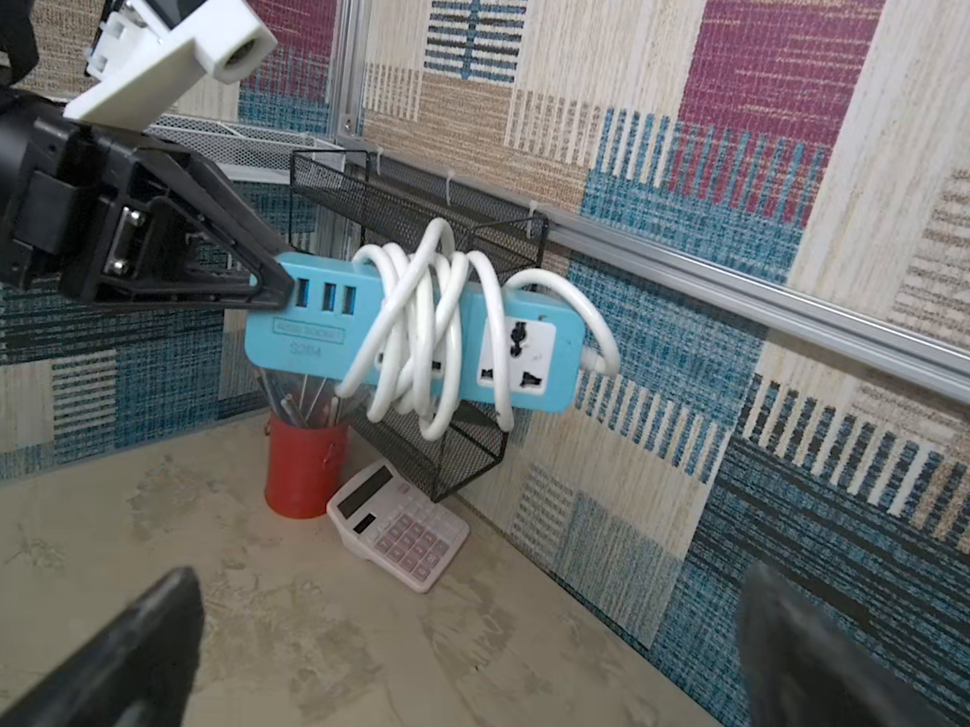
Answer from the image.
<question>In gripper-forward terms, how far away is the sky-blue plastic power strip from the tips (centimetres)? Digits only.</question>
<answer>16.1</answer>
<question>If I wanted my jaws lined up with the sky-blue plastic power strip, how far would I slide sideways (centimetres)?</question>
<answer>left: 8.1</answer>
